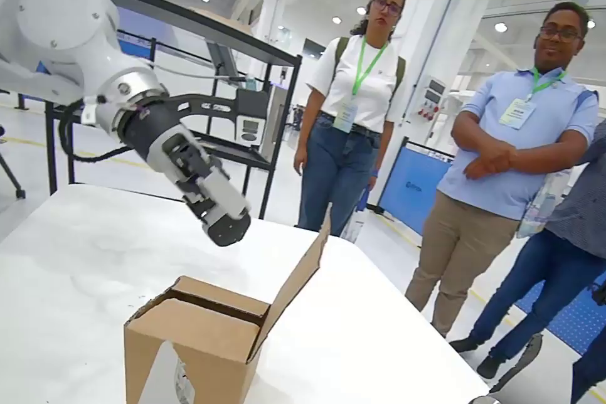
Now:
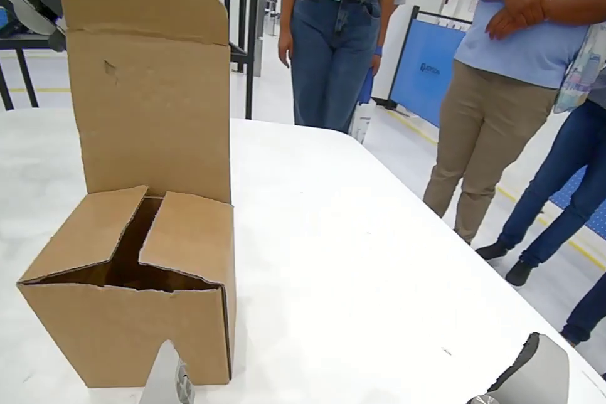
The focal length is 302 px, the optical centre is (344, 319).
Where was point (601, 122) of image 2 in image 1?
[556, 247]
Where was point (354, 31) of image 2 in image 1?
[358, 157]
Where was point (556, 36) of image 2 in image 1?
[519, 180]
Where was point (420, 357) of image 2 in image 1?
out of view
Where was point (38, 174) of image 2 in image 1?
[107, 245]
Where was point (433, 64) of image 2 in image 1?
[417, 184]
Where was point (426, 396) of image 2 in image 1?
out of view
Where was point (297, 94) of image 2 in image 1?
[305, 197]
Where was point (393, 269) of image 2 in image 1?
[392, 357]
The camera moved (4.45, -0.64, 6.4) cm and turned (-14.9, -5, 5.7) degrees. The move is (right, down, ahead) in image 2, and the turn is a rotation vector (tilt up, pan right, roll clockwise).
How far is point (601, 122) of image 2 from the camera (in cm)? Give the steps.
Same point in image 1: (556, 247)
Lens distortion: too large to triangulate
Depth by eye ≈ 103.0 cm
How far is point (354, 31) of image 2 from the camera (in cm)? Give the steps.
Same point in image 1: (358, 157)
Lens distortion: too large to triangulate
Depth by eye ≈ 115.3 cm
